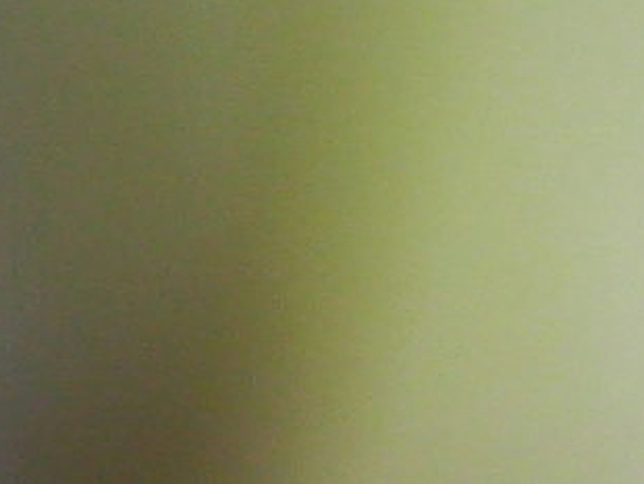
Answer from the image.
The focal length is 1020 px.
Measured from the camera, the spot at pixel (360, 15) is 41 mm away.
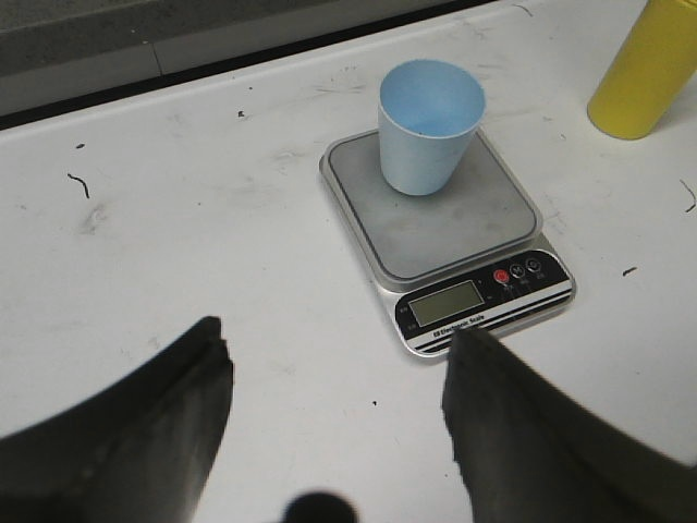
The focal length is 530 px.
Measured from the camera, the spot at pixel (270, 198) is 469 mm away.
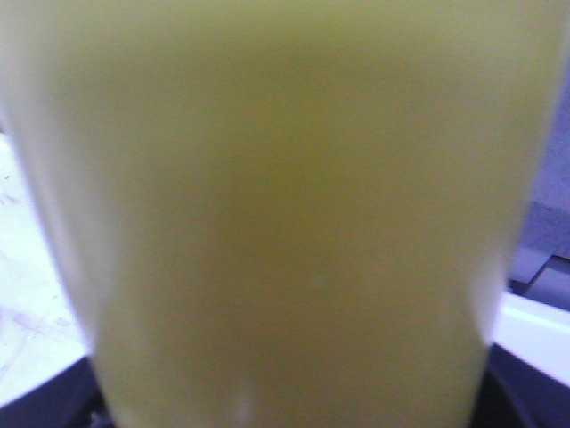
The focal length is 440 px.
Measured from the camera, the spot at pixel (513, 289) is 378 mm away.
